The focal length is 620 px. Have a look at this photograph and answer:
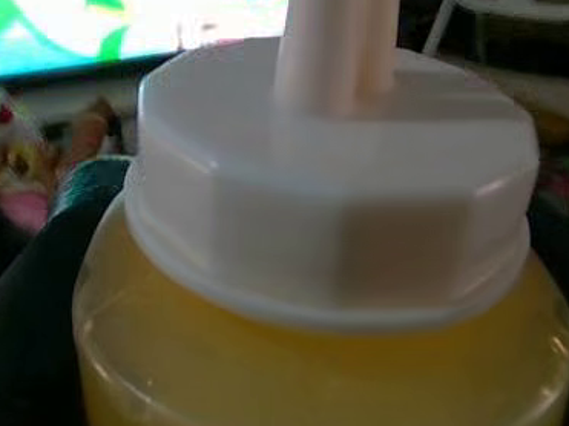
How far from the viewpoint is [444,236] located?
6.1 centimetres

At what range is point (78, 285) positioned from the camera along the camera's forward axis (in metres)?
0.062

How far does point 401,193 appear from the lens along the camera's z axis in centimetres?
5.9

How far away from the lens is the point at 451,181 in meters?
0.061

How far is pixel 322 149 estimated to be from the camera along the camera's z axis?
0.063 m

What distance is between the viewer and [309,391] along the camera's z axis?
6.4cm

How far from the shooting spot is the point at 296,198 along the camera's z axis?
0.058 metres

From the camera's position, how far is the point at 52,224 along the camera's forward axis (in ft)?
0.225

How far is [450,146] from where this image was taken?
2.59 inches
